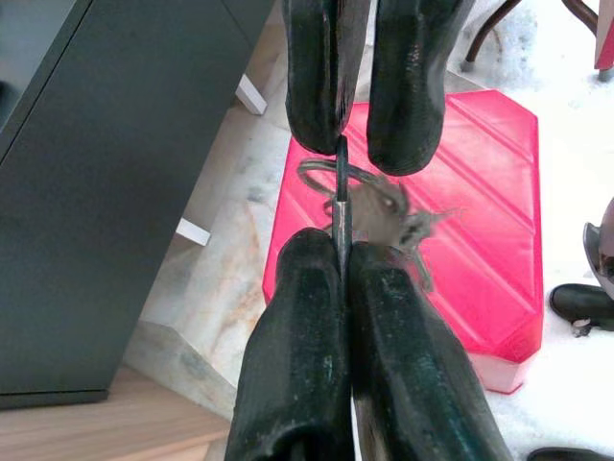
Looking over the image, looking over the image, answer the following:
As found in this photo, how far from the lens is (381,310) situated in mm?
63

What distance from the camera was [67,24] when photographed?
53.1cm

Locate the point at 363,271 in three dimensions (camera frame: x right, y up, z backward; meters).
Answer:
(0.011, -0.008, -0.076)

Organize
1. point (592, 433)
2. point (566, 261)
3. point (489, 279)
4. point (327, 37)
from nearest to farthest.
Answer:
point (327, 37), point (489, 279), point (592, 433), point (566, 261)

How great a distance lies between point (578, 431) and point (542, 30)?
2.630 ft

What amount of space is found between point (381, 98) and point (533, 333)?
0.306 m

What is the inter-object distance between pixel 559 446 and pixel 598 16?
0.673 metres

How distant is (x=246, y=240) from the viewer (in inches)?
38.44

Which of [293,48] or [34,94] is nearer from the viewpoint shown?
[293,48]

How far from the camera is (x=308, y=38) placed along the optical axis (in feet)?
0.267

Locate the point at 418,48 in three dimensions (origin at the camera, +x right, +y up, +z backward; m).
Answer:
(0.022, 0.036, -0.077)

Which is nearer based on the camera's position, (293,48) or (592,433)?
(293,48)

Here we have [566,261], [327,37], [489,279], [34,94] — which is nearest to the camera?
[327,37]

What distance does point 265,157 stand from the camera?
3.408 feet

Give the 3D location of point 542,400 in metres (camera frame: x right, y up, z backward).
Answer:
(0.379, -0.273, -0.626)

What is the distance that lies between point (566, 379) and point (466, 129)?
48.7cm

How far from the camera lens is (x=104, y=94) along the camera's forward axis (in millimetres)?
575

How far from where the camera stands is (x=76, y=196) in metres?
0.567

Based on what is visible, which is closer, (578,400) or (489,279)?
(489,279)

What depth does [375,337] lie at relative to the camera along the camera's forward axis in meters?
0.061

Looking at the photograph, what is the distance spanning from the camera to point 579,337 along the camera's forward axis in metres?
0.636

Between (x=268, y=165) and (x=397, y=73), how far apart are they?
963mm

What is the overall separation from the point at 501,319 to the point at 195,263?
2.724 ft
